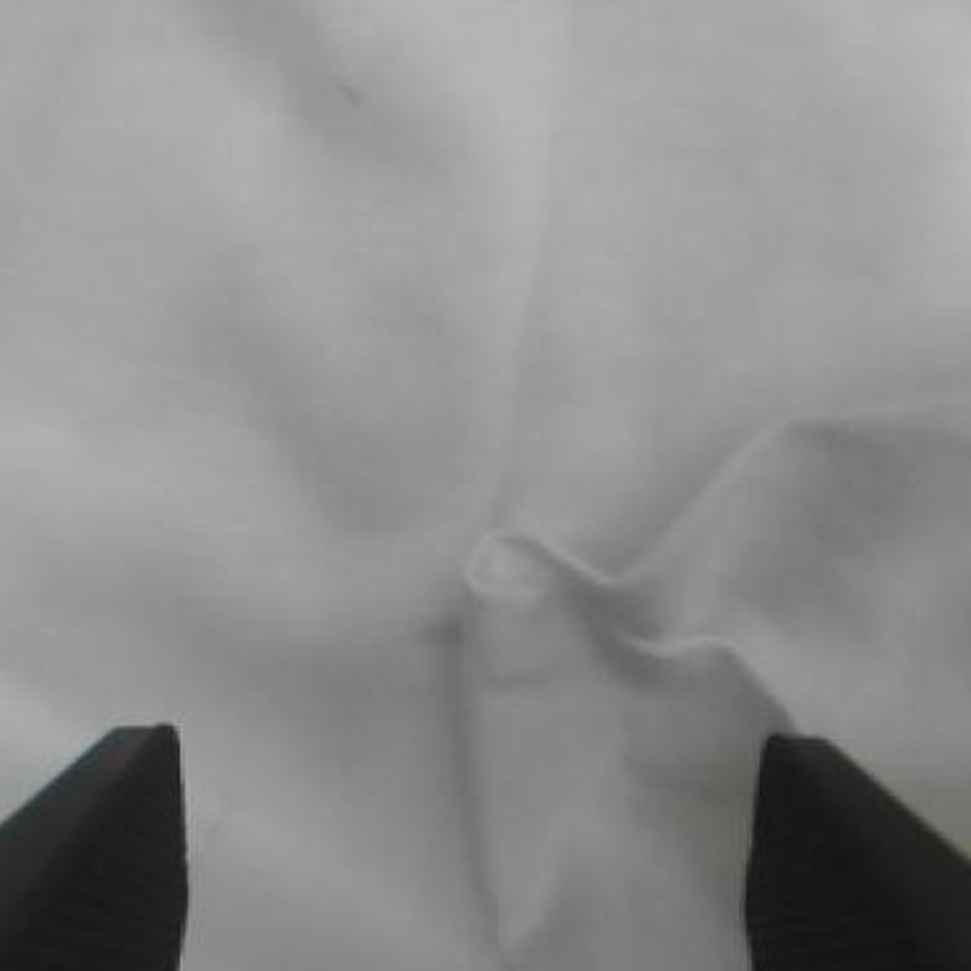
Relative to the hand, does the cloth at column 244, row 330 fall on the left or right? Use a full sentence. For alignment with the cloth at column 244, row 330, the direction of travel is left.
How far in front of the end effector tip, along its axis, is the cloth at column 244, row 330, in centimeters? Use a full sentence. Along where the gripper points, the separation between its tips and the cloth at column 244, row 330 is 4.8 cm.
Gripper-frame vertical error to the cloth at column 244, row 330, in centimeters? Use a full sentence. For the arm to point straight at the cloth at column 244, row 330, its up/down shift in the end effector's frame is 3.6 cm up.
